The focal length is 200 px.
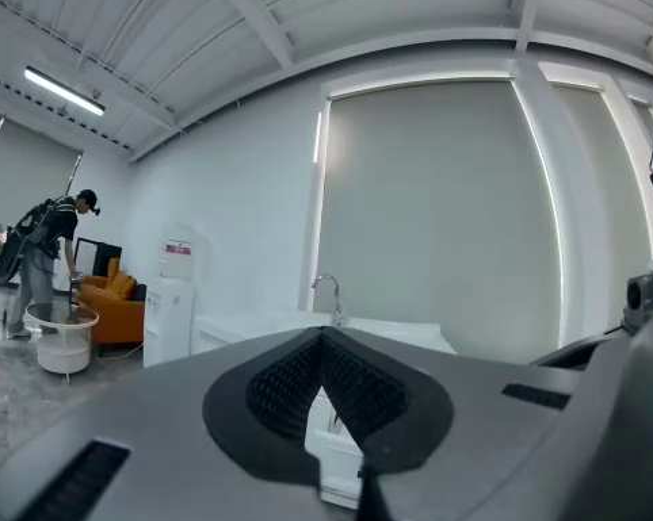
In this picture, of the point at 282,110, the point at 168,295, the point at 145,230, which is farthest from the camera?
the point at 145,230

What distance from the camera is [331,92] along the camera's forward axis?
4.509 ft

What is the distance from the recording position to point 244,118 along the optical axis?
1585mm

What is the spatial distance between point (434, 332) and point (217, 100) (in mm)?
2611

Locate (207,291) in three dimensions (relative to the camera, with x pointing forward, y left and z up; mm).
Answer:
(1475, 926, -266)

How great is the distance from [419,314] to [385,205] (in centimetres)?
67.6

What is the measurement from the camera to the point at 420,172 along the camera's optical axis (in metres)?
1.138

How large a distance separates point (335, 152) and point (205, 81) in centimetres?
170.8

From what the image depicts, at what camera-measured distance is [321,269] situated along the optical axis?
1.325 m

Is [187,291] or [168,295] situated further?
[187,291]

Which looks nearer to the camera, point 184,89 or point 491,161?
point 491,161

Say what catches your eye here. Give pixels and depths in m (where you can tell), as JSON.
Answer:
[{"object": "person", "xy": [52, 245]}, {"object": "orange sofa", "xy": [111, 299]}, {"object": "faucet", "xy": [339, 317], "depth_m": 1.011}]

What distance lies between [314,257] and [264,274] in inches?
13.35

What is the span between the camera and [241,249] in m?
1.378

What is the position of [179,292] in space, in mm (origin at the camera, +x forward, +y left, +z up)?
(1346, 1101, -277)

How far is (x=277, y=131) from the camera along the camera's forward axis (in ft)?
4.579

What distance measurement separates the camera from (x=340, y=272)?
1.276m

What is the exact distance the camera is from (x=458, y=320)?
1.011 meters
